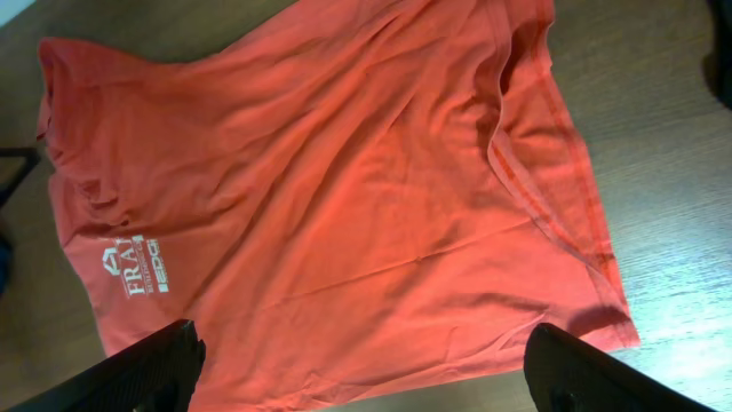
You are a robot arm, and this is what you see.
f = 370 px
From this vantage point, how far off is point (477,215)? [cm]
37.5
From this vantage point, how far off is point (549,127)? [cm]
34.7
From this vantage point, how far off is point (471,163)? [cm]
36.8
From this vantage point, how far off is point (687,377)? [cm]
35.7
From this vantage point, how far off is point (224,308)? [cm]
46.7
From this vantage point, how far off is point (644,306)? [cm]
35.6
